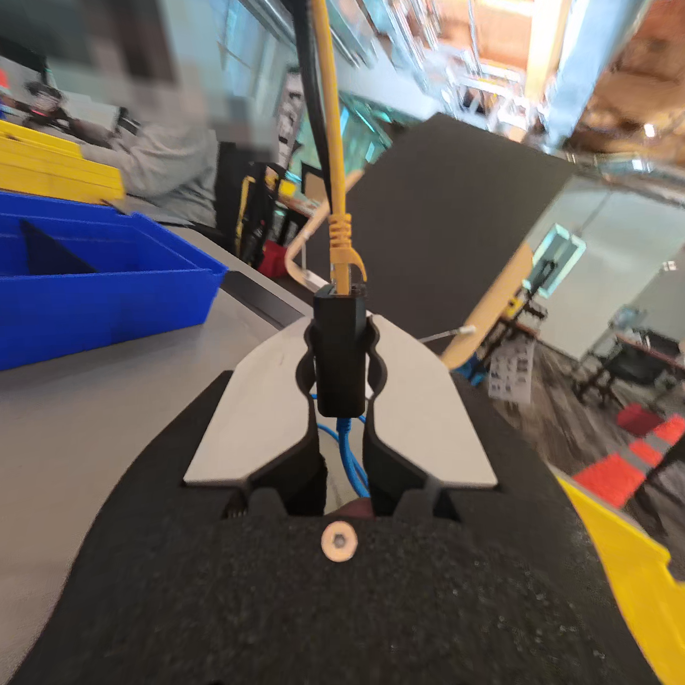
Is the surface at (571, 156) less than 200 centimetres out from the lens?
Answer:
no
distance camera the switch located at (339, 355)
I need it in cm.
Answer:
around 11.5 centimetres
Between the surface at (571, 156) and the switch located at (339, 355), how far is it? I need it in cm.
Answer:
around 573.2 centimetres
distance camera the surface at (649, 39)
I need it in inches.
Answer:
around 101.5 inches
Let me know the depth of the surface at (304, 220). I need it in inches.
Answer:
around 106.5 inches
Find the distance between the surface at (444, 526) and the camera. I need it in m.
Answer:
around 0.051 metres
